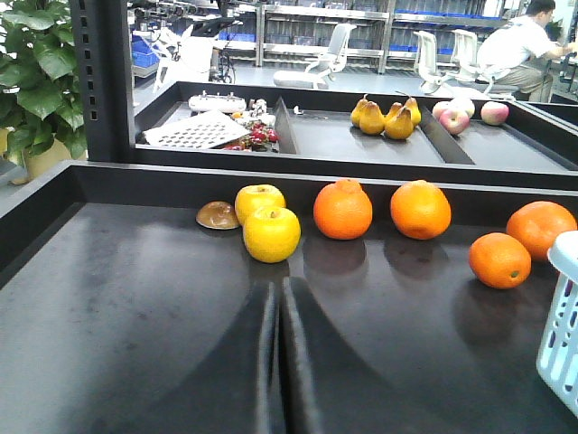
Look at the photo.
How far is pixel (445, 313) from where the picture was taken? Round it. 57 centimetres
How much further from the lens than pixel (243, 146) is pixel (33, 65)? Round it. 87 centimetres
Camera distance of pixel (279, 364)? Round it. 10 centimetres
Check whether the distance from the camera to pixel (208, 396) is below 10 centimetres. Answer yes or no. yes
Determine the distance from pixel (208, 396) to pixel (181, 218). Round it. 70 centimetres
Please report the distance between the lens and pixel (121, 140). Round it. 81 centimetres
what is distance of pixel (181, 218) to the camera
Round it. 75 centimetres
